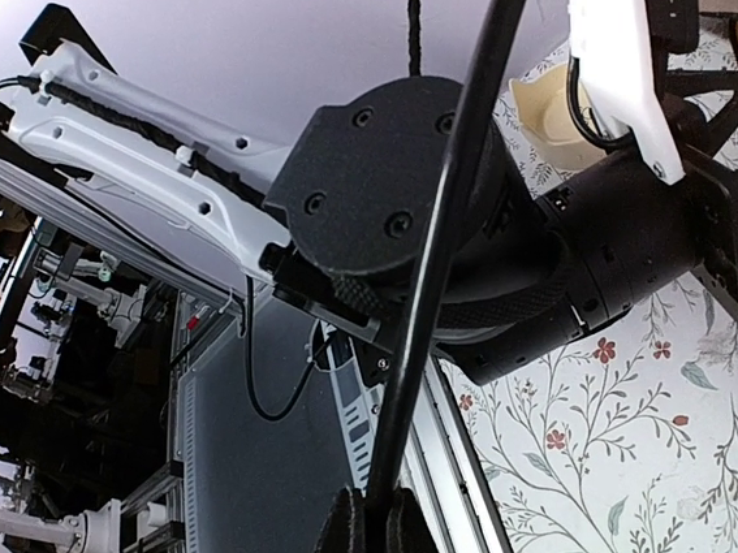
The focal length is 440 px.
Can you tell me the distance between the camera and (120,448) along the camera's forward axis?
91.25 inches

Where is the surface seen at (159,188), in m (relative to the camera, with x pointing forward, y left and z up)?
(0.182, 0.094, 0.040)

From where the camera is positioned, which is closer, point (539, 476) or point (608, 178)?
point (608, 178)

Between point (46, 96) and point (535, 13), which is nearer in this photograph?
point (46, 96)

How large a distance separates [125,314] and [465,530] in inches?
44.57

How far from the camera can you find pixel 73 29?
0.605ft

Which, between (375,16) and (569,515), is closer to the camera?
(569,515)

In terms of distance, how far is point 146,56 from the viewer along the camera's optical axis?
0.448 m

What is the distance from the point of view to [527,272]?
0.114 meters

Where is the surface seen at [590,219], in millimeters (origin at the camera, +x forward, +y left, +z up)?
(140, -76, 20)

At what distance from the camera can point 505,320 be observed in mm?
122

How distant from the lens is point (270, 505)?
0.479 m

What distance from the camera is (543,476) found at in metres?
0.291

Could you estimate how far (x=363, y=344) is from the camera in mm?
483

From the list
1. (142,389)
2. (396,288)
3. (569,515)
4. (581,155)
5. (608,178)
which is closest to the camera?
(396,288)

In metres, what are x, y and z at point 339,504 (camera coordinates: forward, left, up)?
(0.083, 0.006, -0.047)

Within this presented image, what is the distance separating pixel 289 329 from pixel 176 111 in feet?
1.485

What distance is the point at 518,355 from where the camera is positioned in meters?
0.156

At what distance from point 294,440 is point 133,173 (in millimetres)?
403

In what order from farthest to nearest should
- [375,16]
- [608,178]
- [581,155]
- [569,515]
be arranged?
[375,16]
[581,155]
[569,515]
[608,178]

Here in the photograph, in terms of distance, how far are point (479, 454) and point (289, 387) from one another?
0.290 m

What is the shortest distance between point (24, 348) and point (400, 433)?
310.6 cm

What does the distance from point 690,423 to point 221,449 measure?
23.50 inches
